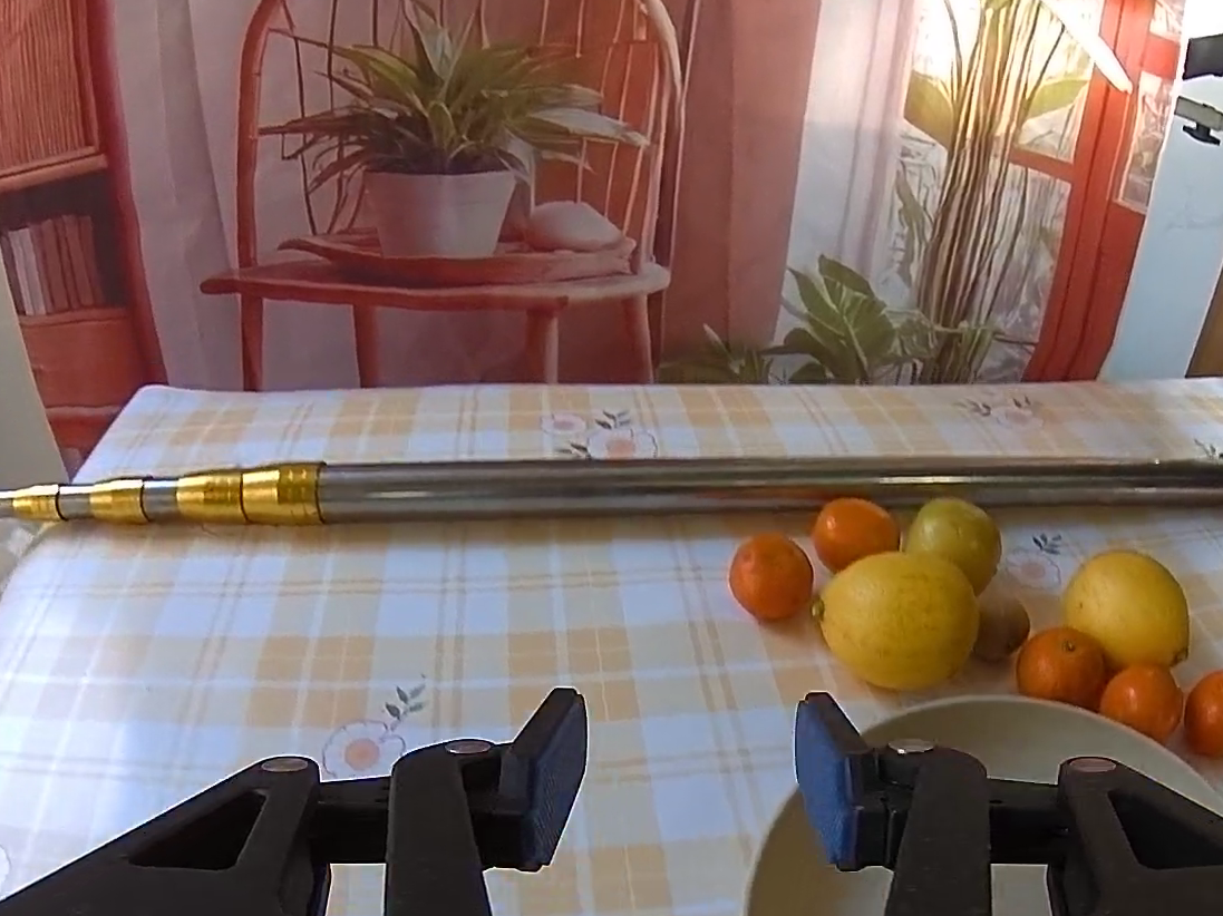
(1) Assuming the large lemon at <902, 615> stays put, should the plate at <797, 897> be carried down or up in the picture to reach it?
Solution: up
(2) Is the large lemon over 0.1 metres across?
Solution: nope
